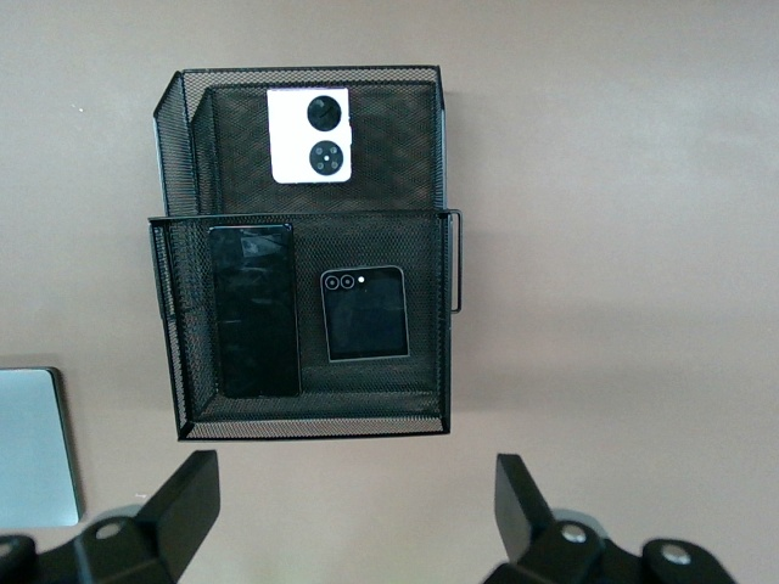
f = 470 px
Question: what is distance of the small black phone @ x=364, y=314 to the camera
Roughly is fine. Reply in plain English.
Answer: In this image, the depth of the small black phone @ x=364, y=314 is roughly 41 centimetres.

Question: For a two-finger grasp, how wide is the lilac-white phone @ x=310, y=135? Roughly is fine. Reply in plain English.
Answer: To grasp the lilac-white phone @ x=310, y=135, the gripper must open about 8 centimetres.

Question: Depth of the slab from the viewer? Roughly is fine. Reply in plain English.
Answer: The range from the camera to the slab is 42 centimetres.

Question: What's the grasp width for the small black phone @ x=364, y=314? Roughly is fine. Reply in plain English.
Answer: Edge to edge, the small black phone @ x=364, y=314 spans 7 centimetres.

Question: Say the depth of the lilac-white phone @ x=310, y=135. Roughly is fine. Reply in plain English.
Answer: Looking through the camera, the lilac-white phone @ x=310, y=135 is about 43 centimetres away.

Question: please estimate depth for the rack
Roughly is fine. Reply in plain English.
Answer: The photo places the rack at a depth of 43 centimetres.

